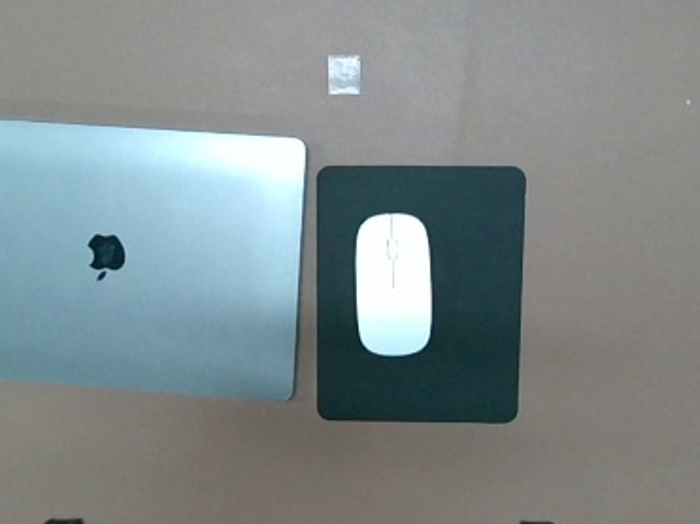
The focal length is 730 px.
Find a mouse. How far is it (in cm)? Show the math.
Location: (391, 240)
Endpoints: (393, 213), (393, 355)
Size in the image = 355 - 213 = 142 px
Physical size: about 11.3 cm
Distance = focal length * physical size / size in the image = 730 * 11.3 / 142 = 58.1 cm
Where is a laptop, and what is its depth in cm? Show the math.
Location: (102, 255)
Endpoints: (101, 385), (117, 128)
Size in the image = sqrt((117 - 101)^2 + (385 - 128)^2) = 257 px
Physical size: about 20.9 cm
Distance = focal length * physical size / size in the image = 730 * 20.9 / 257 = 59.4 cm
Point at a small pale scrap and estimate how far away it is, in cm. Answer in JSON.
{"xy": [340, 66], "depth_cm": 56.4}
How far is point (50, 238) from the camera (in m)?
0.582
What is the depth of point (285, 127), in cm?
57.2
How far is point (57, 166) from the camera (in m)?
0.574
